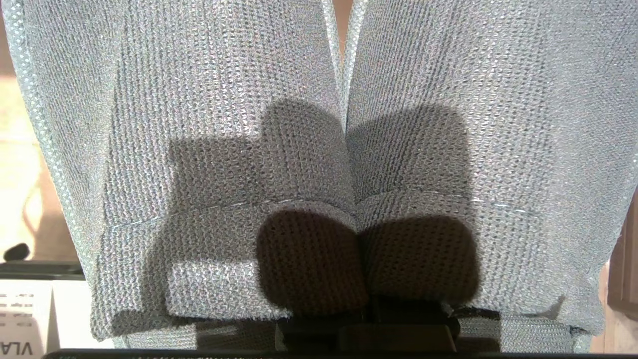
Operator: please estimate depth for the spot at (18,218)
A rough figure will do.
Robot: 58 centimeters.
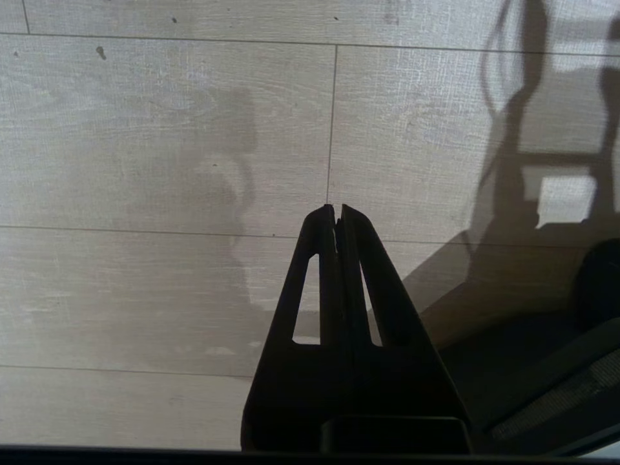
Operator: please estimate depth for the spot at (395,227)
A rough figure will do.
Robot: 46 centimeters.
